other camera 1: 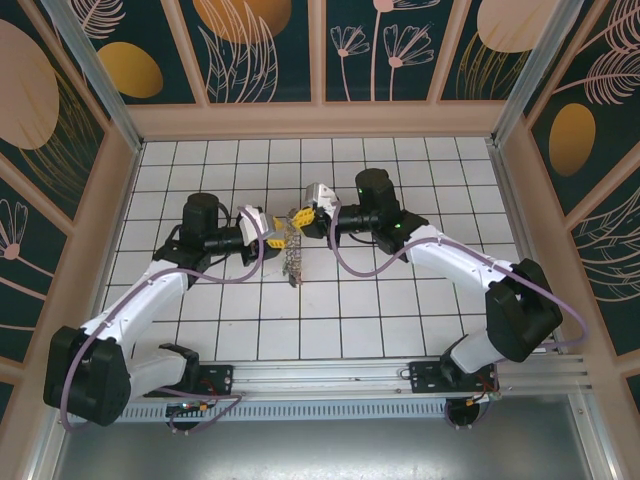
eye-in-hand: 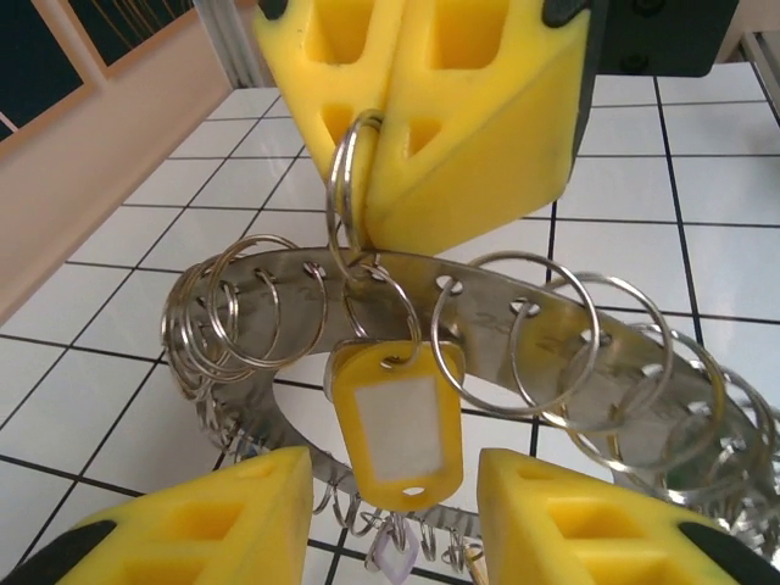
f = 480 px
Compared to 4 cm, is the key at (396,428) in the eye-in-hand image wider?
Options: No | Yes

No

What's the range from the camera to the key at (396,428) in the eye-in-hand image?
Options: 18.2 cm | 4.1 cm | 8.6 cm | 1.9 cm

8.6 cm

